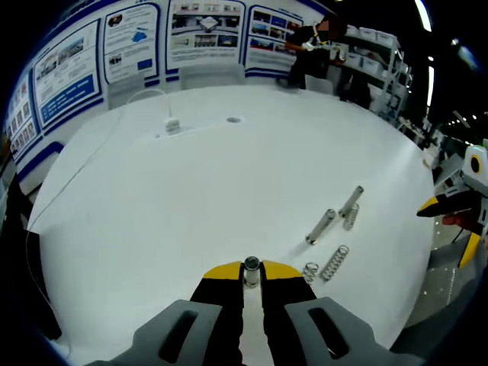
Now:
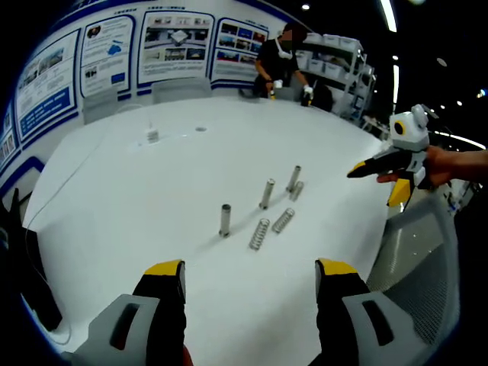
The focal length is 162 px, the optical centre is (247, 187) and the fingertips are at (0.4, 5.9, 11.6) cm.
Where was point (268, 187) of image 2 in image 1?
[326, 220]
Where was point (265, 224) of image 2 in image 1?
[313, 270]
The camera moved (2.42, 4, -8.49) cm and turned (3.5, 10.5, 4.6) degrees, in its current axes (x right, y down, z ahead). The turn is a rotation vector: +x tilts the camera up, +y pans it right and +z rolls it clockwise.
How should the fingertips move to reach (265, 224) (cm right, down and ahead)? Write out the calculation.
Same point in image 1: (313, 270)
Lens distortion: too large to triangulate
Depth by eye ≈ 24.4 cm
Right of the camera ≈ 2.8 cm
Down from the camera ≈ 5.8 cm
Offset = (right, down, depth) - fingertips = (2.8, 5.8, 24.4) - (0.4, 5.9, 11.6) = (2.4, -0.1, 12.8) cm
Between the fingers? no
